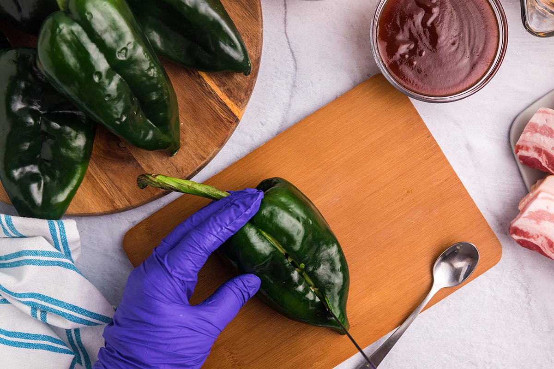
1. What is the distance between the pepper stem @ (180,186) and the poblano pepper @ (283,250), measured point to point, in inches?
About 3.8 in.
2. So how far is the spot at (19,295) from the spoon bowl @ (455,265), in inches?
~14.6 in
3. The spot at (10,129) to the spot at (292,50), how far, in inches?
approx 9.6 in
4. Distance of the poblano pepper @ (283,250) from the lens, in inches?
I'd say 18.1 in.
